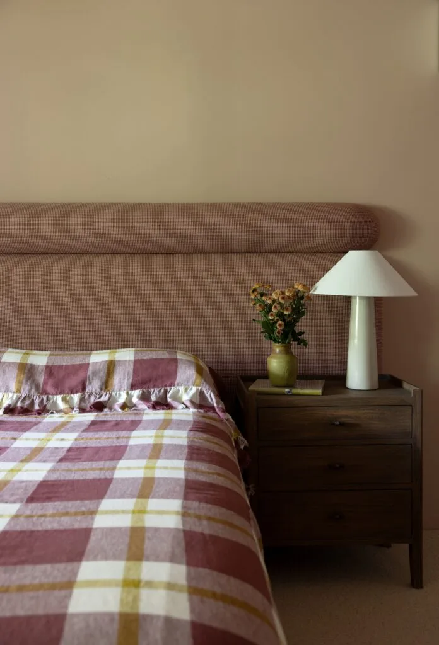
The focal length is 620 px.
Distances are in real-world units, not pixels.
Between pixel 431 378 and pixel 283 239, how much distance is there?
894 millimetres

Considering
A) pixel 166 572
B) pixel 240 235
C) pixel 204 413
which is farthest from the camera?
pixel 240 235

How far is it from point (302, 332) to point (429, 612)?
40.0 inches

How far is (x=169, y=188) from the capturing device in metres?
2.58

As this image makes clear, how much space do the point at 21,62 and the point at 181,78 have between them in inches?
25.6

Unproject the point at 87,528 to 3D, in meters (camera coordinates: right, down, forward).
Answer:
(-0.25, 0.39, 1.17)

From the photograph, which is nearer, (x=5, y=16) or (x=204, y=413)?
(x=204, y=413)

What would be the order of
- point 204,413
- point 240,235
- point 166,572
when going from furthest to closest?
point 240,235, point 204,413, point 166,572

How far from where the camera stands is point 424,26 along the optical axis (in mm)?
2572

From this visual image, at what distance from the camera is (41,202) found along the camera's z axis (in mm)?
2559

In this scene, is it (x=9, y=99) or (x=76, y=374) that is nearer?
(x=76, y=374)

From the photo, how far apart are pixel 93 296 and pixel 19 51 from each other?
3.45 feet

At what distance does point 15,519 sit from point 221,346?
137 cm

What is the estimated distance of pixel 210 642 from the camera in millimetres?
904

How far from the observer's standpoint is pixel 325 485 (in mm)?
2152

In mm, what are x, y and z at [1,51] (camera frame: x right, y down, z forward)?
(-885, -1102, 2521)

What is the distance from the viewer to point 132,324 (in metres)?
2.46

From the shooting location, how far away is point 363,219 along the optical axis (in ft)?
8.13

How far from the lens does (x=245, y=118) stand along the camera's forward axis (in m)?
2.58

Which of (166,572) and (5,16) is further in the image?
(5,16)

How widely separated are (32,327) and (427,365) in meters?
1.65

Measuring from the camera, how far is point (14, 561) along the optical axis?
104 centimetres

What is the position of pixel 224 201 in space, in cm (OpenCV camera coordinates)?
(2, -51, 258)
